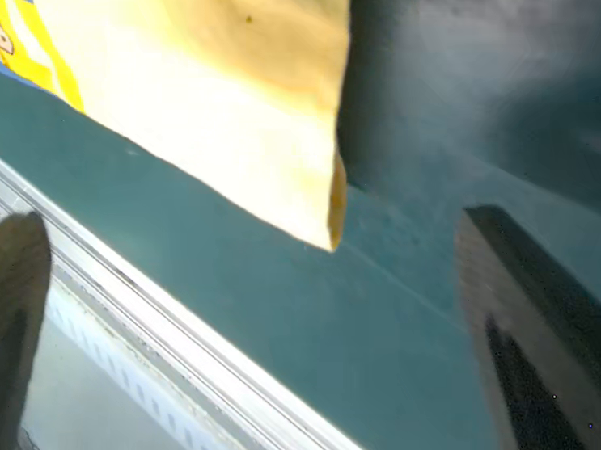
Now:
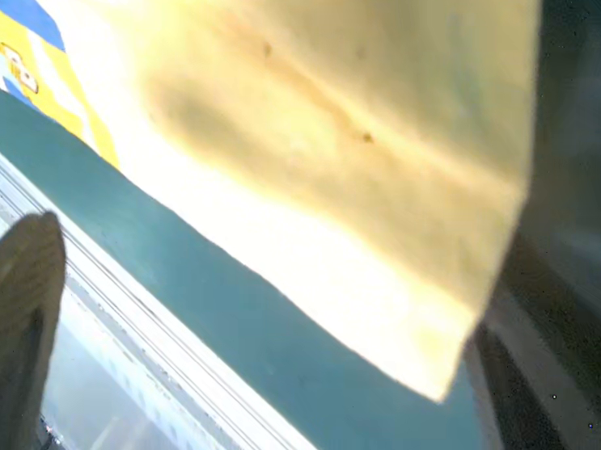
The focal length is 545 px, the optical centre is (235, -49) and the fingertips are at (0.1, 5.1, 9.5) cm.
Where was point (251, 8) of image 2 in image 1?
out of view
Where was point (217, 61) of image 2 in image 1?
out of view
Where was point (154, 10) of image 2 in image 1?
out of view
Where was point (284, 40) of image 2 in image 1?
out of view
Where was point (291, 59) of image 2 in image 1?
out of view
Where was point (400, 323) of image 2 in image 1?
[289, 168]
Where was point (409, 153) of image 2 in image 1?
[274, 23]
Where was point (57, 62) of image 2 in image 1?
[27, 15]
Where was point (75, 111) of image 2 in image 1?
[44, 62]
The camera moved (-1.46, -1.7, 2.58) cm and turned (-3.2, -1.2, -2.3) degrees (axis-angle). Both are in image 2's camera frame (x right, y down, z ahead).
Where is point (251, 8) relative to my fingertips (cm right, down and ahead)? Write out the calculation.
Match in image 1: out of view, so can't triangulate
Depth by eye ≈ 7.9 cm
Right of the camera = (x − centre x) × depth / focal length = (251 − 235) × 7.9 / 545 = 0.2 cm
Down from the camera = (y − centre y) × depth / focal length = (8 − (-49)) × 7.9 / 545 = 0.8 cm
From the fingertips = (right, down, depth) − fingertips = (0.2, 0.8, 7.9) − (0.1, 5.1, 9.5) = (0.1, -4.3, -1.6) cm
Between the fingers? no
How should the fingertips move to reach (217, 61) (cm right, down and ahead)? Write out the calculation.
Match in image 1: out of view, so can't triangulate
Depth by eye ≈ 8.9 cm
Right of the camera = (x − centre x) × depth / focal length = (217 − 235) × 8.9 / 545 = -0.3 cm
Down from the camera = (y − centre y) × depth / focal length = (61 − (-49)) × 8.9 / 545 = 1.8 cm
From the fingertips = (right, down, depth) − fingertips = (-0.3, 1.8, 8.9) − (0.1, 5.1, 9.5) = (-0.4, -3.3, -0.6) cm
Between the fingers? no
